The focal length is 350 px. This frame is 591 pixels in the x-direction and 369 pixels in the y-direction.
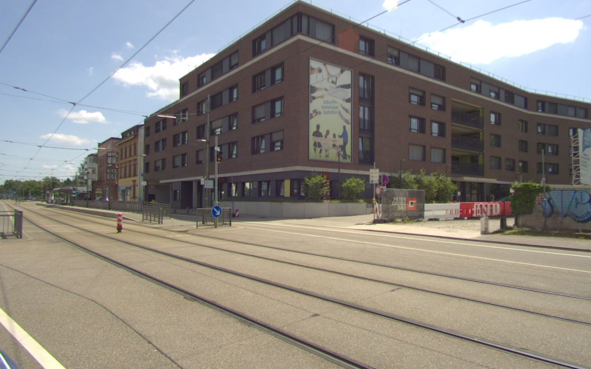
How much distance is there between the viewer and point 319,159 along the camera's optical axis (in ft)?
98.5

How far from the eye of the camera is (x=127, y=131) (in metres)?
67.2

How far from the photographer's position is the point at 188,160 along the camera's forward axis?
45.0 m

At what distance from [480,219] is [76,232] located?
77.2 ft

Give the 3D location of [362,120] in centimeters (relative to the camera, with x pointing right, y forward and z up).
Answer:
(637, 3366, 589)

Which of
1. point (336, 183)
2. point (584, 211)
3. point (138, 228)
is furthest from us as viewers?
point (336, 183)

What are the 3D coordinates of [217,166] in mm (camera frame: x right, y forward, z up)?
(-8683, 38954, 1963)

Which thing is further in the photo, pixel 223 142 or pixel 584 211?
pixel 223 142

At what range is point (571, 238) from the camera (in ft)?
44.9

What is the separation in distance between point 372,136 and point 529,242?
22.2 meters

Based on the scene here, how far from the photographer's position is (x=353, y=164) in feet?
106

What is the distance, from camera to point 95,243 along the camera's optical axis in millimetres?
11431

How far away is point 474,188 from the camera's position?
4496 centimetres

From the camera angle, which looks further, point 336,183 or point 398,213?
point 336,183

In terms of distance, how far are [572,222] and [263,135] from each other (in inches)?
938

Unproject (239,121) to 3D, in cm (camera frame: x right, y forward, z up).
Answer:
(-564, 3555, 611)

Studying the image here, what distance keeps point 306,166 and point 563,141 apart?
163 ft

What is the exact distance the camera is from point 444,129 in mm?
40950

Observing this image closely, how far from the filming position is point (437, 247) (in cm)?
1082

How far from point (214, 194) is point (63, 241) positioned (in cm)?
3211

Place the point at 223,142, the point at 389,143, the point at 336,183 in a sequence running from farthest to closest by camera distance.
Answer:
1. the point at 223,142
2. the point at 389,143
3. the point at 336,183

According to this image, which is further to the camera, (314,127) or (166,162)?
(166,162)

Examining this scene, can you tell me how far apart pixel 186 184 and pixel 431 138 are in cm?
3113
